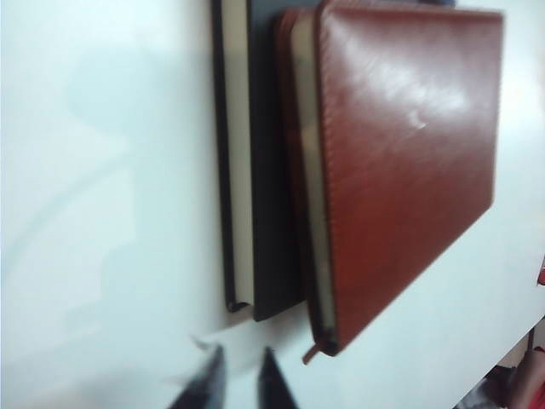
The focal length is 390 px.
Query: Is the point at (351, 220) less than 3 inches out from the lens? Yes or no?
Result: No.
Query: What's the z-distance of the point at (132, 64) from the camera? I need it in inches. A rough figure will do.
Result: Roughly 5 inches.
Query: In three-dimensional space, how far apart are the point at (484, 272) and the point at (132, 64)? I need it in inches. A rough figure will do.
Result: Roughly 19 inches.
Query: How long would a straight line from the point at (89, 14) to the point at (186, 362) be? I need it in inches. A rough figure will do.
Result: Roughly 6 inches.
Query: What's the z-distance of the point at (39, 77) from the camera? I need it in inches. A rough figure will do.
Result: Roughly 5 inches.
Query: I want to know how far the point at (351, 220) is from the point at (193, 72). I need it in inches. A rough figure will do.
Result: Roughly 4 inches.
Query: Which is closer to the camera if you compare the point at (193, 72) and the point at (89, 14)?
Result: The point at (89, 14).
